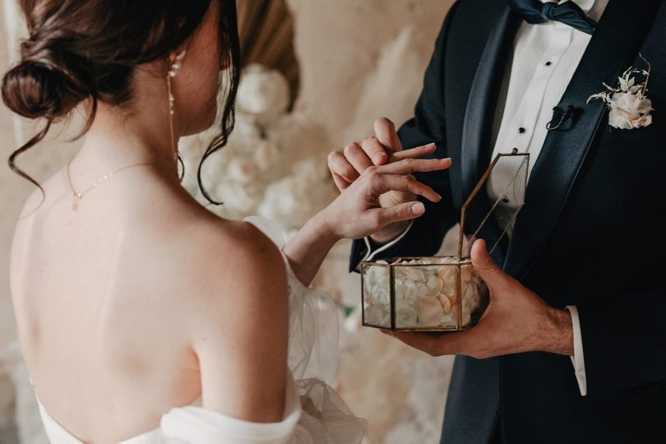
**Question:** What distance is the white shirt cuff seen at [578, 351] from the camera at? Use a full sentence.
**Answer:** The camera sees the white shirt cuff seen at [578, 351] at a depth of 1127 mm.

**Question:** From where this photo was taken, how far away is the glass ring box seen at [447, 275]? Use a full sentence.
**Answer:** The camera sees the glass ring box seen at [447, 275] at a depth of 1002 mm.

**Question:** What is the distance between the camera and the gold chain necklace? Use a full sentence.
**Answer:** The z-distance from the camera to the gold chain necklace is 921 mm.

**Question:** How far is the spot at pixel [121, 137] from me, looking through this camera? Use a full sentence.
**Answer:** The camera depth at the spot at pixel [121, 137] is 927 mm.

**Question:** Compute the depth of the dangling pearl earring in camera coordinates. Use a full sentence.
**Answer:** Relative to the camera, the dangling pearl earring sits at a depth of 941 mm.

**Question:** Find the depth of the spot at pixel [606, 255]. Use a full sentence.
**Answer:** Measured from the camera, the spot at pixel [606, 255] is 1139 mm away.

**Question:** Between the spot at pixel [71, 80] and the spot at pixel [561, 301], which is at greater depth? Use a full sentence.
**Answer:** Depth comparison of the spot at pixel [71, 80] and the spot at pixel [561, 301]: the farther is the spot at pixel [561, 301].

